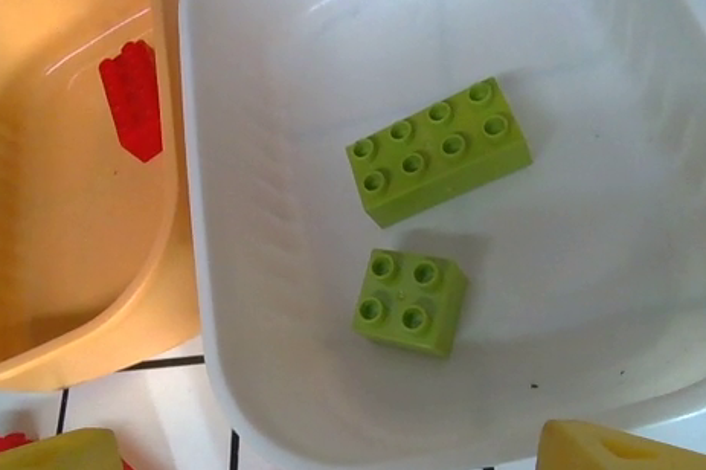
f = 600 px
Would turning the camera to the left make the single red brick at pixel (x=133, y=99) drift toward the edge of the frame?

no

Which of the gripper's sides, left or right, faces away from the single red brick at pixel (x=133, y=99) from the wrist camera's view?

right

